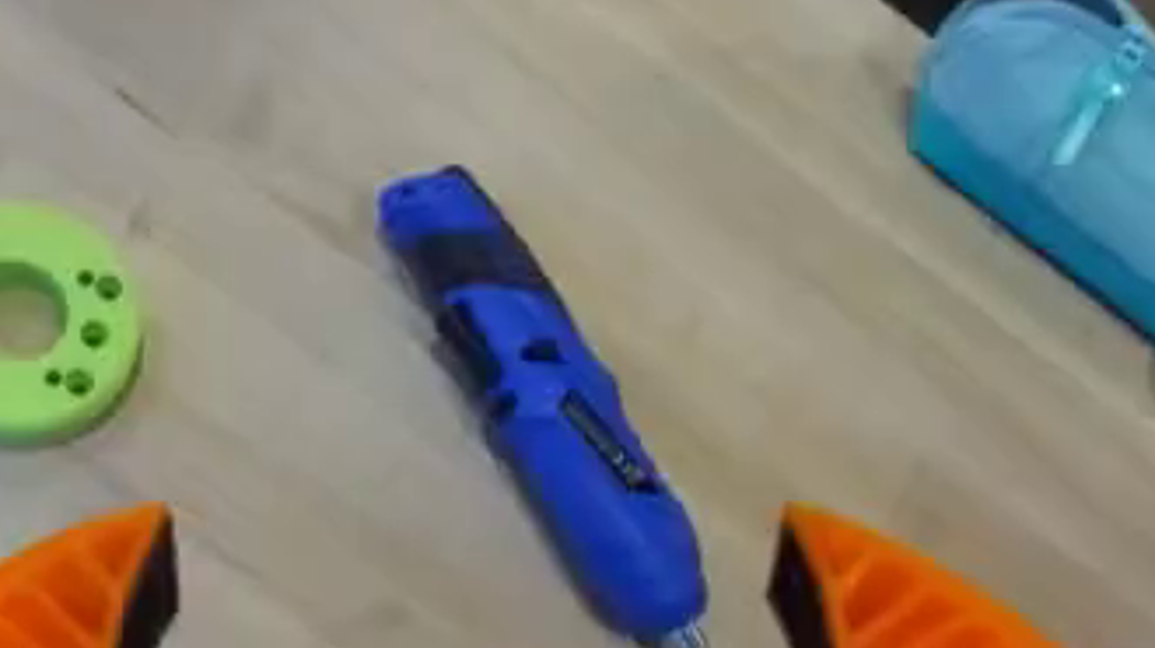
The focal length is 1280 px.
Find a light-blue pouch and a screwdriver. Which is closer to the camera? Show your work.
Light-blue pouch: pixel (1135, 155), depth ≈ 60.4 cm
Screwdriver: pixel (544, 411), depth ≈ 47.5 cm
Compare the depths: 47.5 < 60.4
Closer to the camera: screwdriver
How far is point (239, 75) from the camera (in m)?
0.521
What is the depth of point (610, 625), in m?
0.521
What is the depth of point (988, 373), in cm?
61.5
